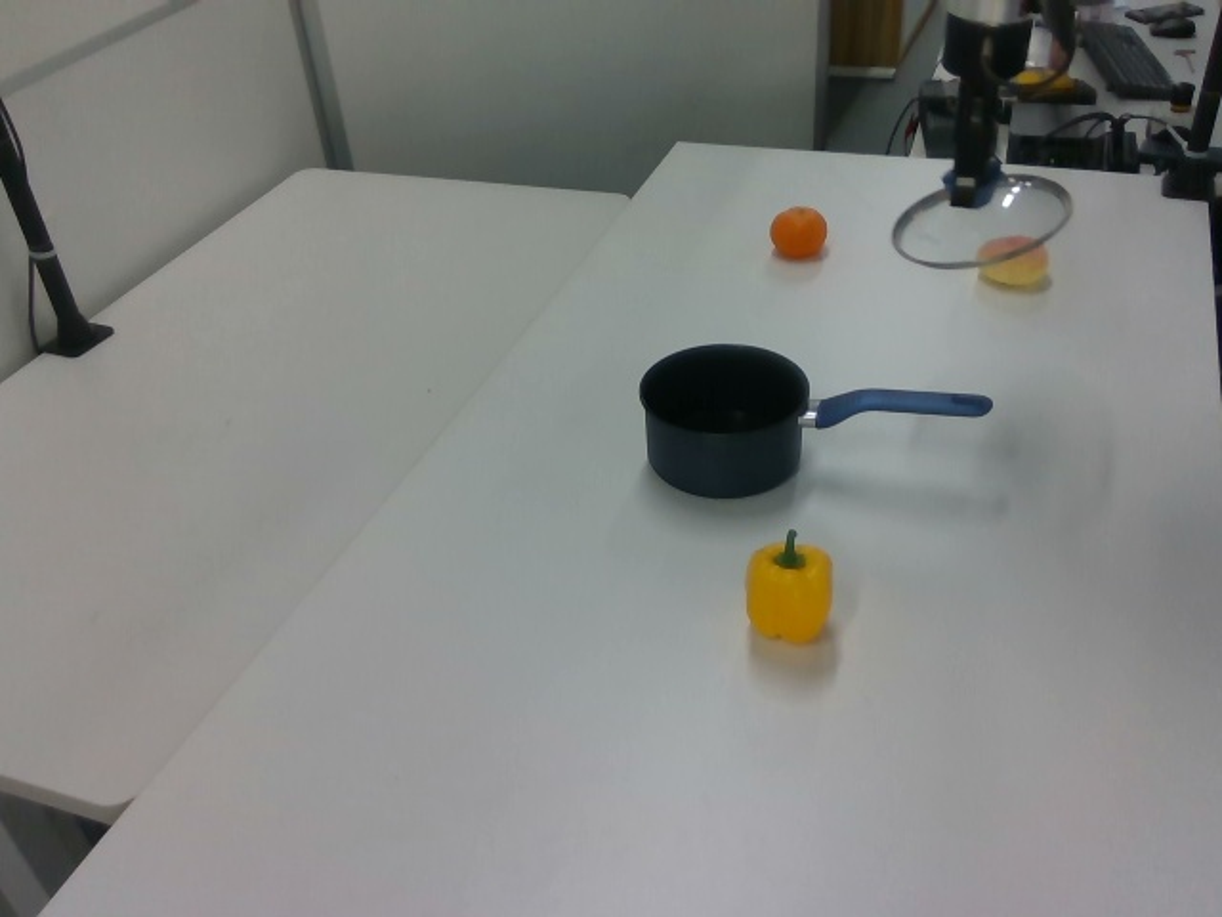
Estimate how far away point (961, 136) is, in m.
1.039
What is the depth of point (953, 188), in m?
1.106
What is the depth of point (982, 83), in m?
1.032
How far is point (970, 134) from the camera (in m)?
1.035
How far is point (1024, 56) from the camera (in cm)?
102.9
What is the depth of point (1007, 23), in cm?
100.2
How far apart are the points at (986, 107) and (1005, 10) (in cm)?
8.8
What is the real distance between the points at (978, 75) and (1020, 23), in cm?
5.3
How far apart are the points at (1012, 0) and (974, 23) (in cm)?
5.3
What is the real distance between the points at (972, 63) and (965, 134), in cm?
6.0
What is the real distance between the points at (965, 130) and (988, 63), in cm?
5.9
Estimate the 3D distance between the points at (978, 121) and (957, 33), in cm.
7.8
